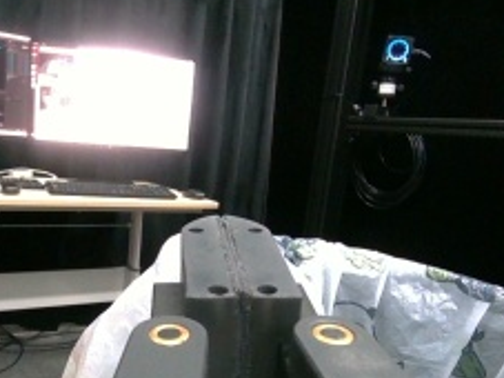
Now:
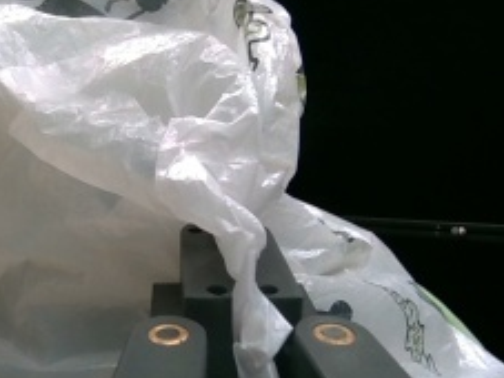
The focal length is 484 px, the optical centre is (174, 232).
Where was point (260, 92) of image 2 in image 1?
out of view
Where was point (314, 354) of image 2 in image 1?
on the gripper
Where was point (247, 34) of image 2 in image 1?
out of view
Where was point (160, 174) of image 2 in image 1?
out of view
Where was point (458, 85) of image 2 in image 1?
out of view
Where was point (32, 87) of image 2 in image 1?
out of view
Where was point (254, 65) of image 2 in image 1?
out of view
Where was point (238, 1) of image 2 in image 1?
out of view
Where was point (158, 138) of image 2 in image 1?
out of view
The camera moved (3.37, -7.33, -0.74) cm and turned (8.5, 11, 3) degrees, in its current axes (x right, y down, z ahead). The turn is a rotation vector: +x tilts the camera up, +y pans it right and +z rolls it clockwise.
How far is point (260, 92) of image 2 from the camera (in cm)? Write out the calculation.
Match in image 1: out of view, so can't triangulate
Depth by eye ≈ 12.0 cm
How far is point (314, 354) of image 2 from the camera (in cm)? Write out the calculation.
Match in image 1: it moves with the camera, so can't triangulate
Depth by eye ≈ 6.9 cm
